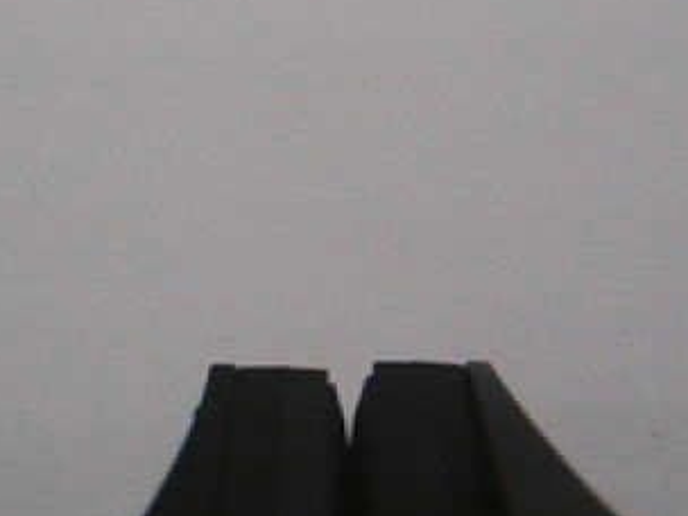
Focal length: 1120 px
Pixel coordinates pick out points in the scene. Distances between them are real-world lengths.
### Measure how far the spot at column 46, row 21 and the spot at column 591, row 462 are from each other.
457 mm

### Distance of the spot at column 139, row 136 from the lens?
705 mm

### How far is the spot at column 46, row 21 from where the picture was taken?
684 mm

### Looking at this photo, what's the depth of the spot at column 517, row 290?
736 mm

